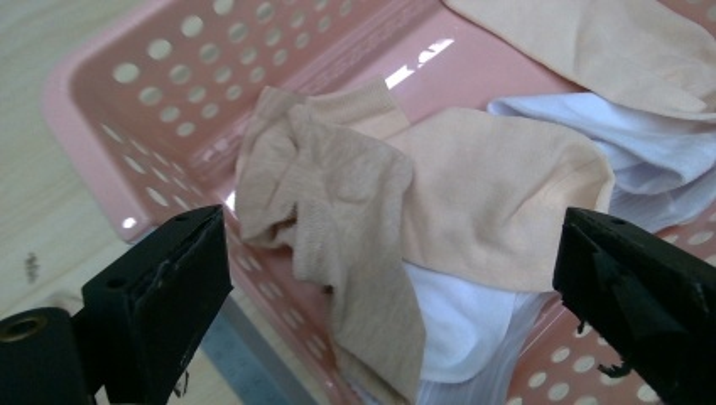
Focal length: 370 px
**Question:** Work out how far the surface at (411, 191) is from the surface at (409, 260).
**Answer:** 1.3 inches

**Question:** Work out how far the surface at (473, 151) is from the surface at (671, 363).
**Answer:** 4.9 inches

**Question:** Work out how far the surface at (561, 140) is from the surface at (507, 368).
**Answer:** 4.2 inches

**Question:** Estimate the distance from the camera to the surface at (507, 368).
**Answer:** 6.6 inches

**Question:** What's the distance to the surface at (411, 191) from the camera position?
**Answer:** 7.0 inches

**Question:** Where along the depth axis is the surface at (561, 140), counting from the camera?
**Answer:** 6.5 inches

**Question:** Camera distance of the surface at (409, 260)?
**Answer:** 7.0 inches

